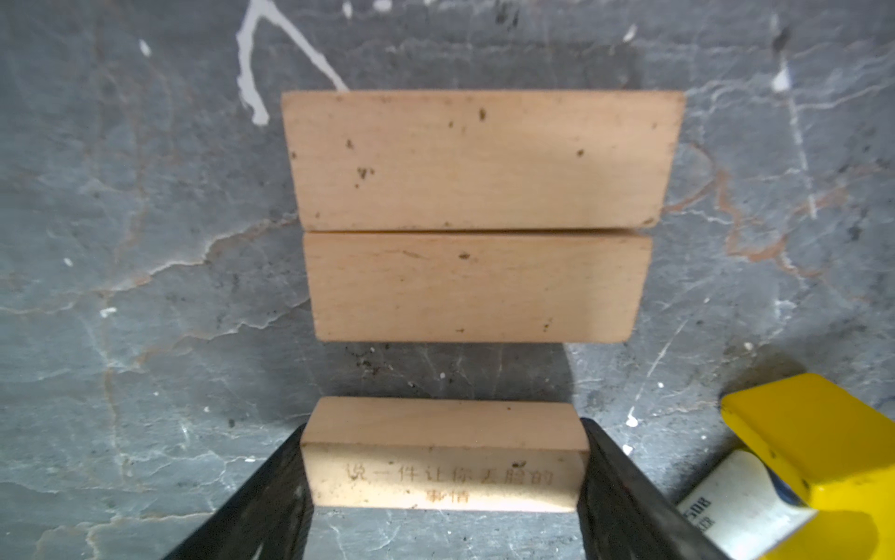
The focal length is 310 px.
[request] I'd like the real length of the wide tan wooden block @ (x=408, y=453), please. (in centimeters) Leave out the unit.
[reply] 7.4
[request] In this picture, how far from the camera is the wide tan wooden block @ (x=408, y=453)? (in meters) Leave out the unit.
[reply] 0.081
